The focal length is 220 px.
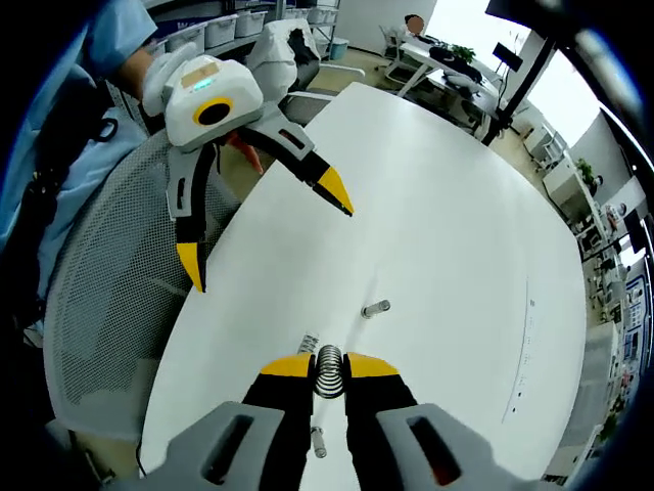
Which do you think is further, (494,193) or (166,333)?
(494,193)

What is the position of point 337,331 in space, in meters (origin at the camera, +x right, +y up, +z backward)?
(0.008, -0.093, -0.245)

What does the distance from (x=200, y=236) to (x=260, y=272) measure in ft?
0.35

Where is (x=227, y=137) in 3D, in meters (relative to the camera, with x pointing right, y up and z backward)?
(-0.099, 0.111, -0.167)

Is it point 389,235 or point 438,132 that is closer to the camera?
point 389,235

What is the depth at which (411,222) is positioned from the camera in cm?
32.2

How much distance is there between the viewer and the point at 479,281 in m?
0.30

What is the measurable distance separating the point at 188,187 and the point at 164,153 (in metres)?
0.10

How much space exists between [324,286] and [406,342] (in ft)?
0.42

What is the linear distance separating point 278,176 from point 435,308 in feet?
1.01

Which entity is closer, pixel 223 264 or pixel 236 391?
pixel 236 391

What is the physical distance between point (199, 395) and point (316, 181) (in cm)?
27.8

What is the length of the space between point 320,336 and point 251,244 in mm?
144

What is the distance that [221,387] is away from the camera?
0.20m

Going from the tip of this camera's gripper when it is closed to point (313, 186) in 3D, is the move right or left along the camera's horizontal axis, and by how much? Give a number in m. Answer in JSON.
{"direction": "left", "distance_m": 0.020}

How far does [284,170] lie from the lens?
324mm

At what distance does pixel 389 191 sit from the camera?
0.34 meters

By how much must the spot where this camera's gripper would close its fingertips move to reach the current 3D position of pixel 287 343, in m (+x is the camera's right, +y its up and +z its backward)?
(-0.054, -0.042, -0.106)

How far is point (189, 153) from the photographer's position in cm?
13.8

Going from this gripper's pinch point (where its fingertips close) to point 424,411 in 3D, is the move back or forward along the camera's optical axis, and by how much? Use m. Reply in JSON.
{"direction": "back", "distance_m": 0.075}

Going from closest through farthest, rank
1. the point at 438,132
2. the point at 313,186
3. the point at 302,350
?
1. the point at 313,186
2. the point at 302,350
3. the point at 438,132

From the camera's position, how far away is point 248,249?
267mm

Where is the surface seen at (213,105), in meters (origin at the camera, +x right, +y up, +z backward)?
(-0.073, 0.091, -0.095)

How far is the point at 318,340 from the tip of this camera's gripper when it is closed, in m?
0.12

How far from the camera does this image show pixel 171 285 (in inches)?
9.34

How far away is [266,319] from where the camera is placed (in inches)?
9.36

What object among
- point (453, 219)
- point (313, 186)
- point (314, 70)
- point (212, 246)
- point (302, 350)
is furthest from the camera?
point (314, 70)
